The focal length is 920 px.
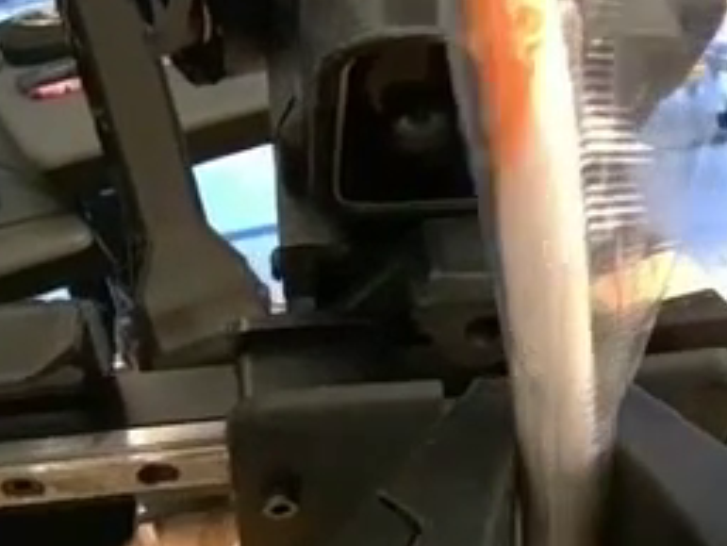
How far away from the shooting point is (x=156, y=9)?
0.25 m

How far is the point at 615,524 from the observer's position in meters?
0.09

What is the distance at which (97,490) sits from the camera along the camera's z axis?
14.6 cm

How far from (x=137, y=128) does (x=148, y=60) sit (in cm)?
3.6

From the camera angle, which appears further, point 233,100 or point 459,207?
point 233,100

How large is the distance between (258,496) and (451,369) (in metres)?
0.04

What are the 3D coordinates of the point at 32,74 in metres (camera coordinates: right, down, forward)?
(-0.365, -0.222, 1.063)

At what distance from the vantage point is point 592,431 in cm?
8.6

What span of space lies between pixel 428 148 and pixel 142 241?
0.40 meters

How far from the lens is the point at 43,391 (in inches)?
5.14

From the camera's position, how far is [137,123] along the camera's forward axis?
49.8 cm

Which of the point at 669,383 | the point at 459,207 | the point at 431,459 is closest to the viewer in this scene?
the point at 431,459

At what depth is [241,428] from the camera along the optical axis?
0.12 m

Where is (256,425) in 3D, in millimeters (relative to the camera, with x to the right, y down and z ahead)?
(-14, 20, 125)

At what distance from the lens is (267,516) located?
0.435 feet

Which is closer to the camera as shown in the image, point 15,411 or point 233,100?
point 15,411

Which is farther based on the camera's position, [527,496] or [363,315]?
[363,315]

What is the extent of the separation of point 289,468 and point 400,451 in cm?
1.5

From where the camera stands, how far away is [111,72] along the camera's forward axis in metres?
0.48

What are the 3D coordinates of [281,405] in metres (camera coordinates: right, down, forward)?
(-0.011, 0.018, 0.126)

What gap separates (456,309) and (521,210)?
6.3cm

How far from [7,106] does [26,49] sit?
15.8cm

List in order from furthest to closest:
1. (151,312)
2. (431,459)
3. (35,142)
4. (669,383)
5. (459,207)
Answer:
1. (35,142)
2. (151,312)
3. (459,207)
4. (669,383)
5. (431,459)
